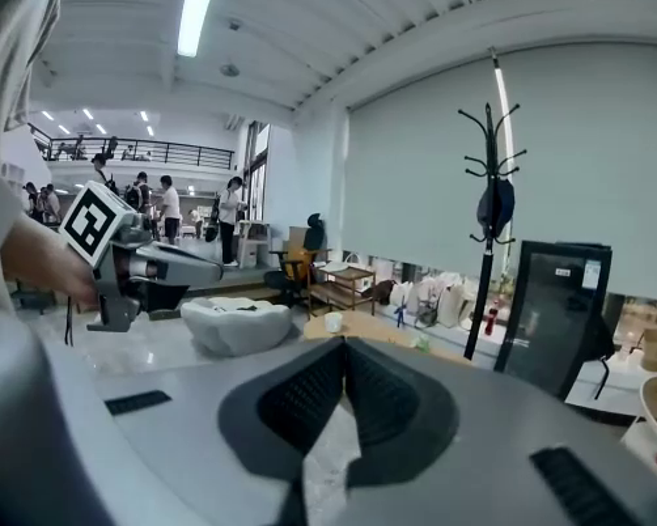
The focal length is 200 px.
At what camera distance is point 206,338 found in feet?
4.52

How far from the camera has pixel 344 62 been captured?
5.123 feet

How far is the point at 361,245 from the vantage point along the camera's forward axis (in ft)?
7.15

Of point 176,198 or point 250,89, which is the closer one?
point 250,89

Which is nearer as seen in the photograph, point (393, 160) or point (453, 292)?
point (453, 292)

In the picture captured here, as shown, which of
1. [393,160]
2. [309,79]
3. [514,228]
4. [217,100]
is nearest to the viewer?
[514,228]

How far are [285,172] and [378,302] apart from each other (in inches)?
104.65

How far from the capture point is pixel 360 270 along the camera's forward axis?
1.72 meters

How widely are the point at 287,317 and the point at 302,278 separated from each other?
525mm

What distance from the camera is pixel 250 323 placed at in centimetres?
141.4

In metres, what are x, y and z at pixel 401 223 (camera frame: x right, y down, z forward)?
(0.679, -0.368, 1.735)

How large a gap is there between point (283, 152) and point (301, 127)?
0.68m

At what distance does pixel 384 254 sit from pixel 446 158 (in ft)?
3.51

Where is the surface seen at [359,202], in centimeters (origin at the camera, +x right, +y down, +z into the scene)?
(34.5, -69.0, 214.3)

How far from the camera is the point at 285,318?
1706mm

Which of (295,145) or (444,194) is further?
(295,145)

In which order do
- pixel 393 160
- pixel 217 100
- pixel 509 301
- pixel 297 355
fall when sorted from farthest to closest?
pixel 217 100
pixel 393 160
pixel 509 301
pixel 297 355

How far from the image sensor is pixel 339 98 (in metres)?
1.99

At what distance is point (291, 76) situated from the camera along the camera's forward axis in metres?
1.85

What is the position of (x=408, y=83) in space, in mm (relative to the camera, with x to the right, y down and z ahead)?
(774, -1790, 1391)

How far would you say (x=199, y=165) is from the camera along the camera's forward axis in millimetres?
6334

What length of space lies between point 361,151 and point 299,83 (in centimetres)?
135.0

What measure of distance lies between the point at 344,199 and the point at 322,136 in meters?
0.91
